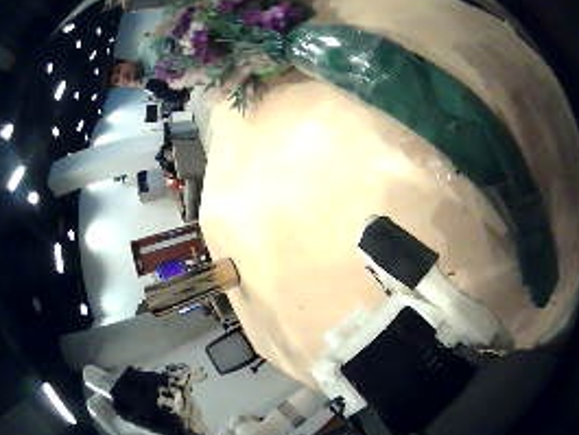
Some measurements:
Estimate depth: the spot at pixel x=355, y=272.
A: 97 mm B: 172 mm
B
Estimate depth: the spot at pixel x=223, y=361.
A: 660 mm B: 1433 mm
B
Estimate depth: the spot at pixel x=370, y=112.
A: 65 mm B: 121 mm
B
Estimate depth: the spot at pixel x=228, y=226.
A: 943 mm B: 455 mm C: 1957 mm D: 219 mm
B
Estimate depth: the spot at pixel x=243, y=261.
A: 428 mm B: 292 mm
A
